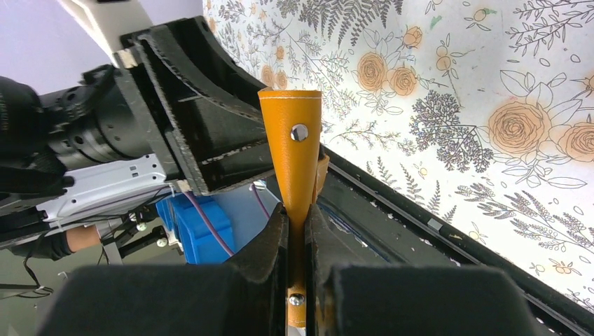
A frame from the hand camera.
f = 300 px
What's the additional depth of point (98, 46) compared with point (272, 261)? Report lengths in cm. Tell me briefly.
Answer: Point (98, 46) sits deeper in the scene than point (272, 261), by 53.9 centimeters.
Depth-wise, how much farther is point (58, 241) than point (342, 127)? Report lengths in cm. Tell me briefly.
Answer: The camera's distance to point (58, 241) is greater than its distance to point (342, 127) by 36.9 centimeters.
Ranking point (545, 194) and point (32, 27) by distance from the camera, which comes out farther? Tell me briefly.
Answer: Seen from the camera, of point (545, 194) and point (32, 27) the further one is point (32, 27).
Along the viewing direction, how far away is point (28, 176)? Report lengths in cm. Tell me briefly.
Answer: Point (28, 176) appears at a camera distance of 19.9 centimeters.
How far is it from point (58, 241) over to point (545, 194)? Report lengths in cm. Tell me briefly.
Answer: Between point (58, 241) and point (545, 194), the distance is 95.6 centimeters.
